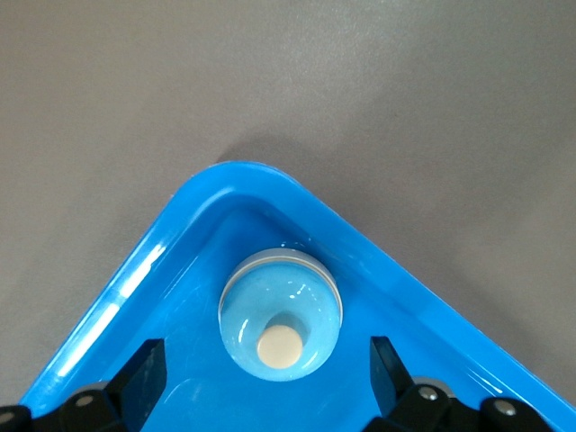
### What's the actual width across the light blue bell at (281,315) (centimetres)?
6.0 cm

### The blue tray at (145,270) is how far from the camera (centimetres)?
15.1 cm

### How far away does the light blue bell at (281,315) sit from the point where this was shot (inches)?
6.1 in

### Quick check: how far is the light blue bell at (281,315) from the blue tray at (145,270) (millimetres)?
62 mm

